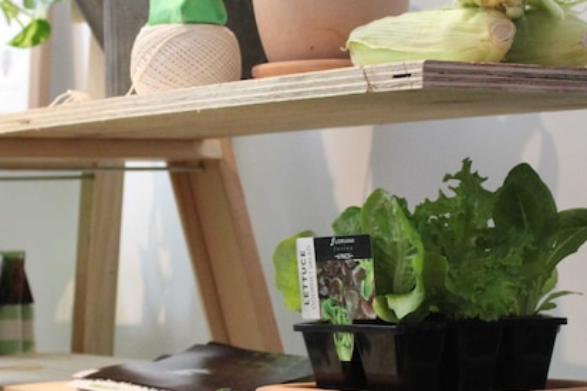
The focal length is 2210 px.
I'd like the distance from the camera to the book on shelf.
A) 2.55 meters B) 1.55 meters
A)

Where along the depth axis is the ball of white twine, counting from the camera?
A) 2.38 meters B) 4.56 meters
A)

I'd like the distance from the camera to the green corn husk near column 434, row 37.
A) 3.27 meters B) 2.05 meters C) 5.20 meters D) 1.29 meters
B)

